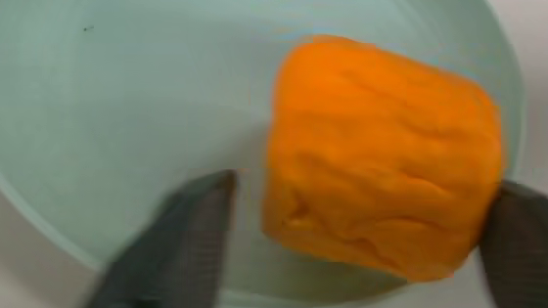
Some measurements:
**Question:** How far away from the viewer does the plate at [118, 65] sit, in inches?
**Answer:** 5.7

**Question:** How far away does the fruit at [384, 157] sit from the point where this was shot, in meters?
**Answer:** 0.082

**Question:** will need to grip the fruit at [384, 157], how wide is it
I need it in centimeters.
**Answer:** 5.3

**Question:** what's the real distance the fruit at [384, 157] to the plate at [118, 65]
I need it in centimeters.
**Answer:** 11.3

